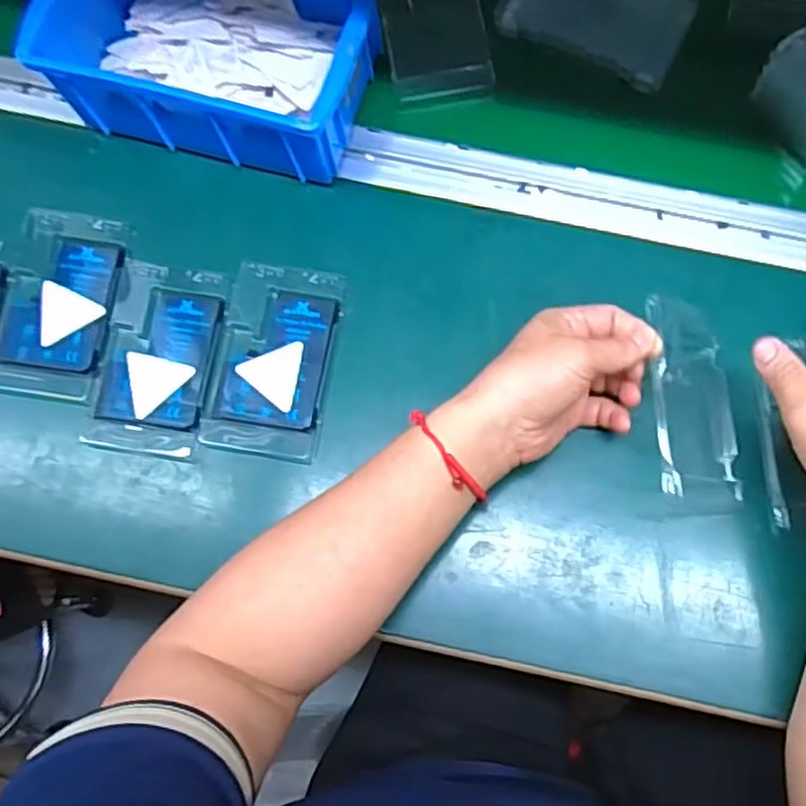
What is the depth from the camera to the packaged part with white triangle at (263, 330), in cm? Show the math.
Opposite edges: (290, 268), (253, 454)
Actual span across the line of sight: about 12.5 cm
Apparent span = sqrt((290 - 253)^2 + (454 - 268)^2) = 190 px
Focal length: about 690 px
Depth = focal length * actual span / apparent span = 690 * 12.5 / 190 = 45.4 cm
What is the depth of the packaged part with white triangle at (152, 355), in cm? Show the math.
Opposite edges: (185, 279), (143, 454)
Actual span across the line of sight: about 12.0 cm
Apparent span = sqrt((185 - 143)^2 + (454 - 279)^2) = 180 px
Depth = focal length * actual span / apparent span = 690 * 12.0 / 180 = 46.0 cm
